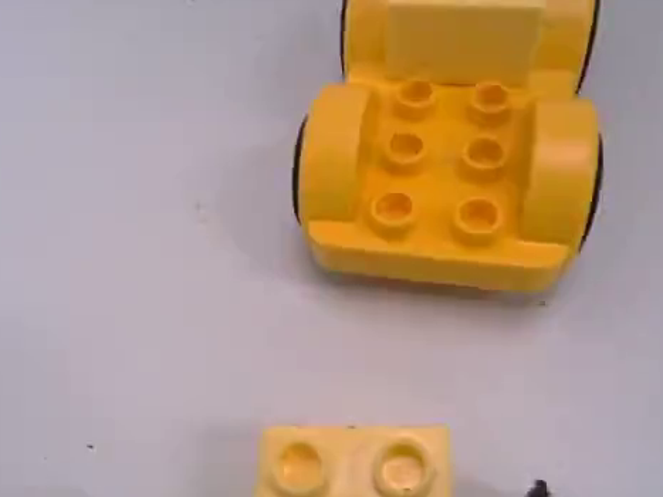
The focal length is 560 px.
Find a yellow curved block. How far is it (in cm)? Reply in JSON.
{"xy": [450, 156], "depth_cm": 11.5}
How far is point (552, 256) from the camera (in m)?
0.10
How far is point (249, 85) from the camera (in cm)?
16.4
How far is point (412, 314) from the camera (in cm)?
12.4
